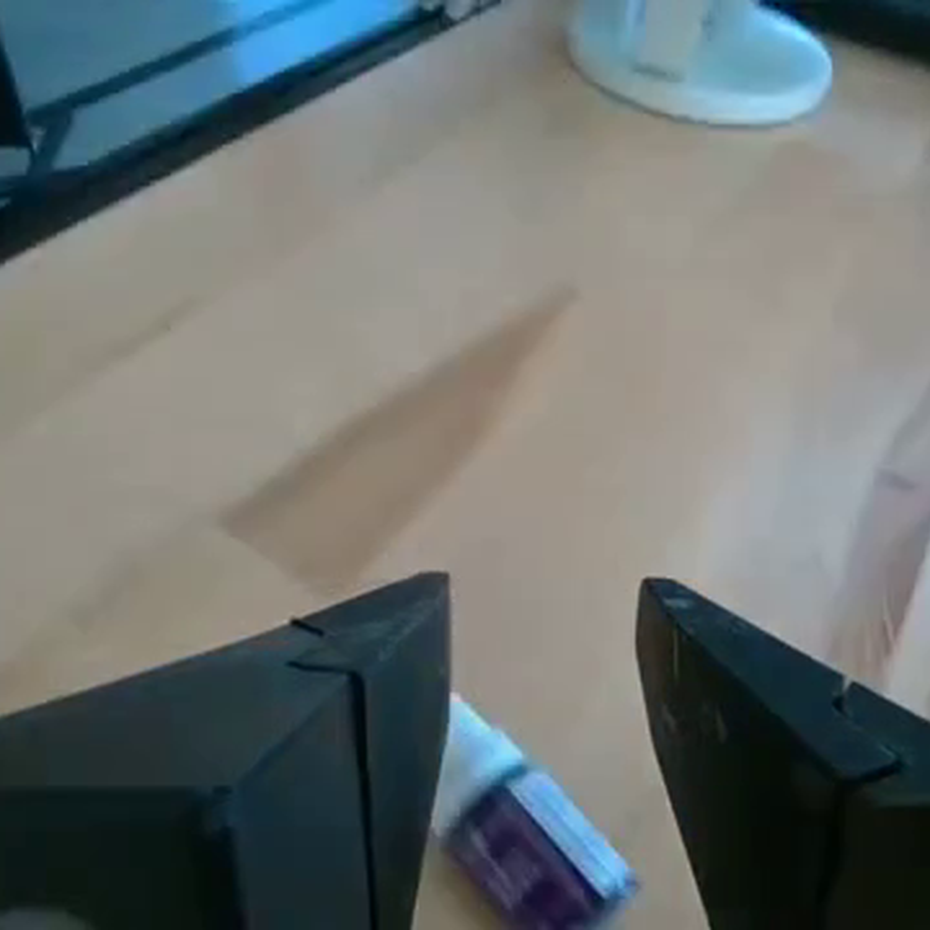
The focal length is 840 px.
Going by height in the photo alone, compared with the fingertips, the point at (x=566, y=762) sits lower.
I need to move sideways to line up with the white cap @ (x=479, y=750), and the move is 0.010m to the left.
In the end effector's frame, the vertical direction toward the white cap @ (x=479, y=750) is down.
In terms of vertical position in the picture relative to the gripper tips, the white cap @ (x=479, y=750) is further down.
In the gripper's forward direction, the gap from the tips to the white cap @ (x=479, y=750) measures 0.008m.
